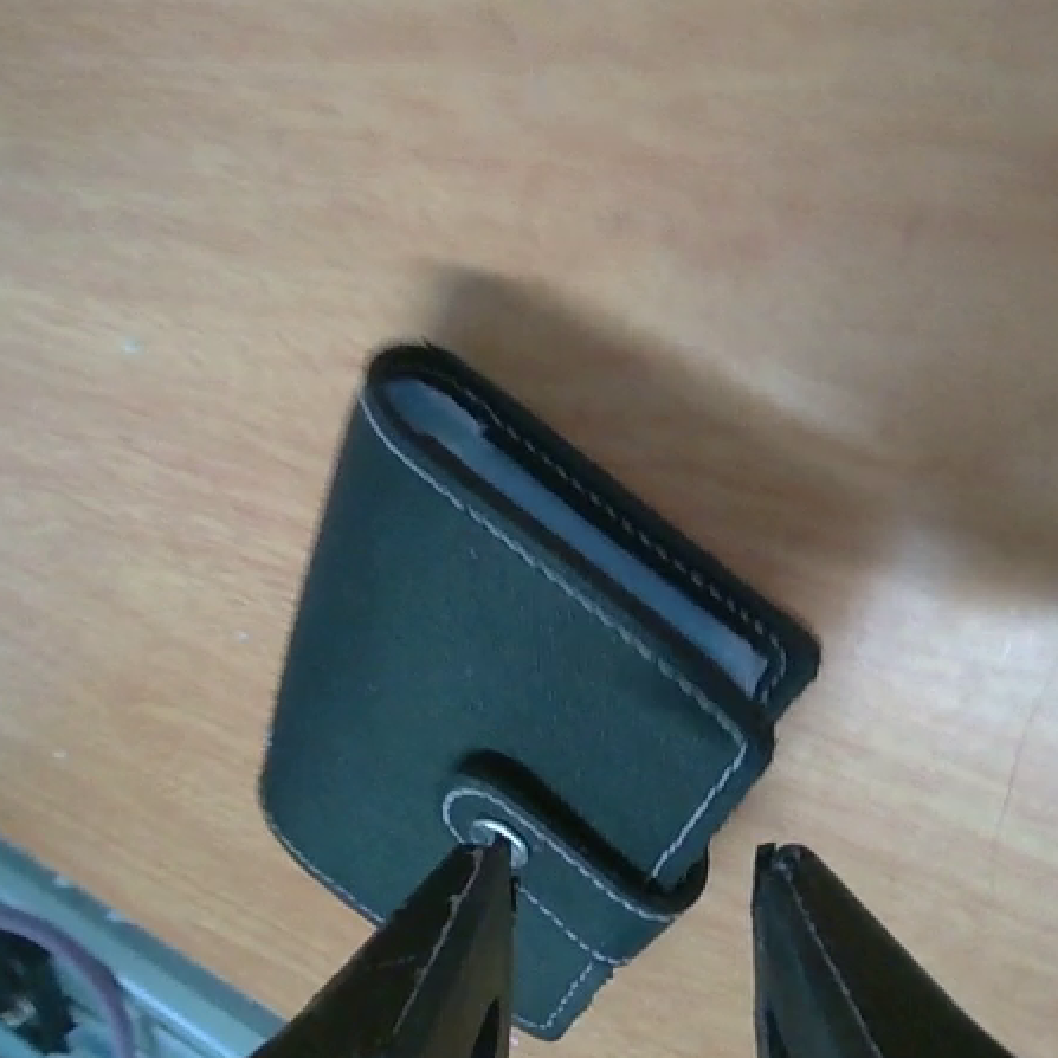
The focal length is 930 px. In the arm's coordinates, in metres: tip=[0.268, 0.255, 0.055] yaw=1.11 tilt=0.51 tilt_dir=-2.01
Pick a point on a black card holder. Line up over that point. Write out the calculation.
Black card holder: pixel (524, 663)
Spot straight below the gripper: (720, 771)
Offset right in the picture ≈ -0.027 m
Offset up in the picture ≈ 0.007 m
Picture right, in the arm's axes = (cos(yaw), sin(yaw)) = (cos(1.11), sin(1.11)) = (0.445, 0.896)
Picture up, in the arm's axes = (-sin(yaw), cos(yaw)) = (-0.896, 0.445)
Move = offset right * picture right + offset up * picture up = -0.027 * (0.445, 0.896) + 0.007 * (-0.896, 0.445) = (-0.018, -0.021) m
New position = tip + move = (0.268, 0.255) + (-0.018, -0.021) = (0.250, 0.234) m
Length of the move = sqrt((-0.018)^2 + (-0.021)^2) = 0.028 m
Lined up before the move (within 0.02 m)? 0.028 >= 0.02, so no
